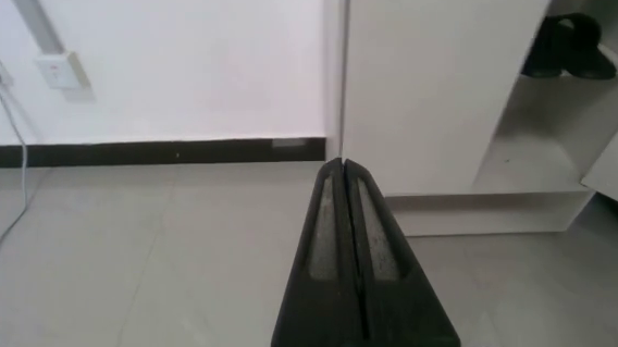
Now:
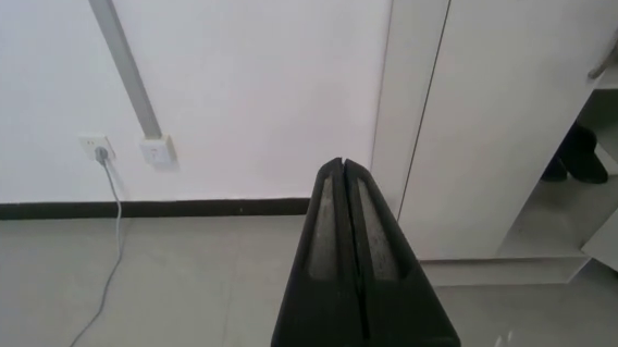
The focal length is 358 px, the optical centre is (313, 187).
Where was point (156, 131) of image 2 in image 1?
[54, 42]
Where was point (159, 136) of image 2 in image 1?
[60, 50]
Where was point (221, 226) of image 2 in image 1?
[152, 175]
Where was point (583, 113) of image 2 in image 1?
[580, 11]
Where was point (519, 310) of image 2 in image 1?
[506, 264]
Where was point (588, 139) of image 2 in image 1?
[591, 33]
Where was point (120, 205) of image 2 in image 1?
[26, 149]
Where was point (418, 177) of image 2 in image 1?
[355, 54]
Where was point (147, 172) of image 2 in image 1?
[56, 104]
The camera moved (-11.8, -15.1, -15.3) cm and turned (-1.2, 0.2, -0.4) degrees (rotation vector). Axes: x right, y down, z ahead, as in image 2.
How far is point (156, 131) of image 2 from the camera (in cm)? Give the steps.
Same point in image 1: (54, 42)
Lens distortion: small
With the camera's turn undone = (54, 42) rotated by (1.2, -0.2, 0.4) degrees = (51, 31)
Shift in x = 51 - 156 = -105 px
Pixels from centre = 51 - 313 = -262 px
Depth = (focal length · move right - pixels from centre · move ahead) / shift = (358 · (-11.8) - (-262) · (-15.3)) / (-105) = (-4224.4 - 4008.6) / (-105) = -8233 / (-105) = 78.4 cm
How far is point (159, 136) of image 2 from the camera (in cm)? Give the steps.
Same point in image 1: (60, 50)
Lens distortion: small
With the camera's turn undone = (60, 50) rotated by (1.2, -0.2, 0.4) degrees = (57, 39)
Shift in x = 57 - 159 = -102 px
Pixels from centre = 57 - 313 = -256 px
Depth = (focal length · move right - pixels from centre · move ahead) / shift = (358 · (-11.8) - (-256) · (-15.3)) / (-102) = (-4224.4 - 3916.8) / (-102) = -8141.2 / (-102) = 79.8 cm
